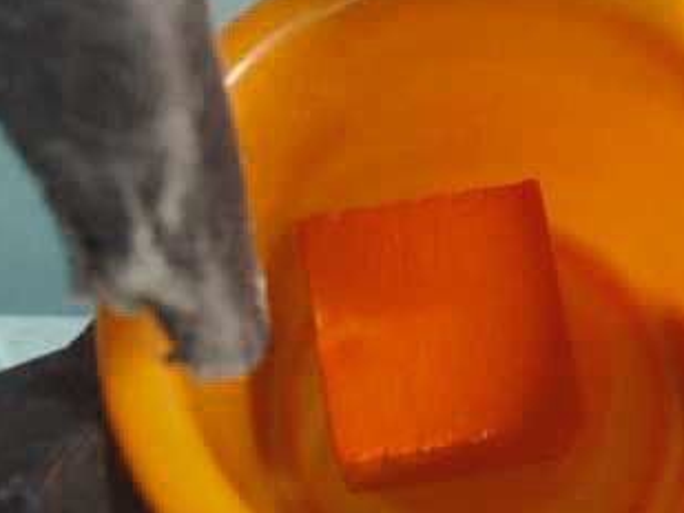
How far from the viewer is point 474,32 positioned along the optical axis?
0.371ft

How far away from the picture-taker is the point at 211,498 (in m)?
0.091

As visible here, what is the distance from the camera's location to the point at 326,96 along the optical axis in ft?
0.372

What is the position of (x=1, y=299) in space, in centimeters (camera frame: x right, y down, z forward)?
(-5.7, 0.7, 23.9)

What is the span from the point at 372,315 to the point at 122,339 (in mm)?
26

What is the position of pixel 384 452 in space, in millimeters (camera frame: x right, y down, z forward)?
(3, 16, 111)

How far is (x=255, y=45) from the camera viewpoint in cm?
10.6

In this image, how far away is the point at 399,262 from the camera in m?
0.115

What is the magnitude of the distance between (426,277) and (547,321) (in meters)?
0.011

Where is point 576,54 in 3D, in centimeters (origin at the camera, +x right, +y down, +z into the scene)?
(1.9, -1.6, 11.2)

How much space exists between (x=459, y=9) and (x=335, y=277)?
24 millimetres

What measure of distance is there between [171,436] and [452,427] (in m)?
0.028

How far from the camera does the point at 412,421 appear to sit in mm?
112

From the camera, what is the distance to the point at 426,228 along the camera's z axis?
11.5 cm

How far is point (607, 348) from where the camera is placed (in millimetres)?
124

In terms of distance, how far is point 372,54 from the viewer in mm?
113

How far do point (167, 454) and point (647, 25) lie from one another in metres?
0.049
